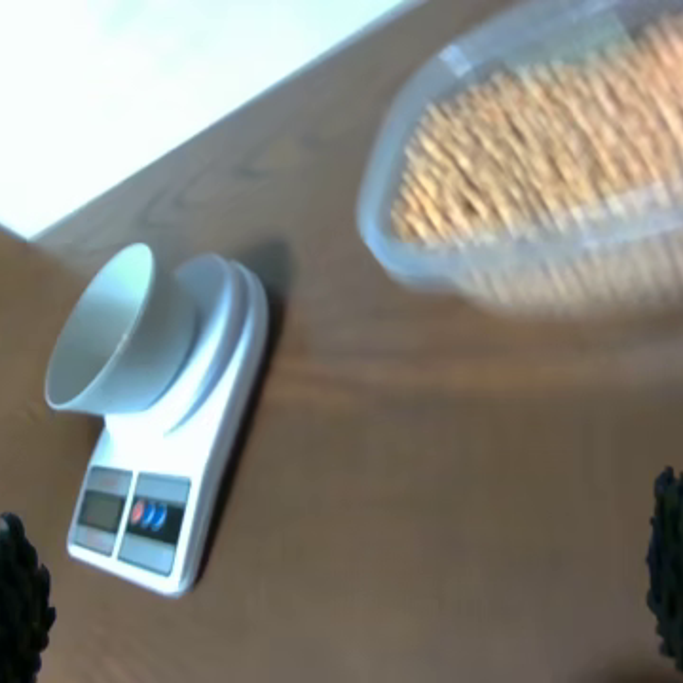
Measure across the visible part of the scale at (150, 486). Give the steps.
True size: about 21.1 cm
Opposite edges: (125, 578), (221, 258)
Size in the image = sqrt((221 - 125)^2 + (578 - 258)^2) = 334 px
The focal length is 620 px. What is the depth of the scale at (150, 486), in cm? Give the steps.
Depth = focal length * true size / size in the image = 620 * 21.1 / 334 = 39.2 cm
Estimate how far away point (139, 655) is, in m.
0.350
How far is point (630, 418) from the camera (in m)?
0.219
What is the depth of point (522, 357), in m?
0.263
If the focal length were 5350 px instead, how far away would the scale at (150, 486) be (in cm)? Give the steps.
Depth = focal length * true size / size in the image = 5350 * 21.1 / 334 = 338.0 cm
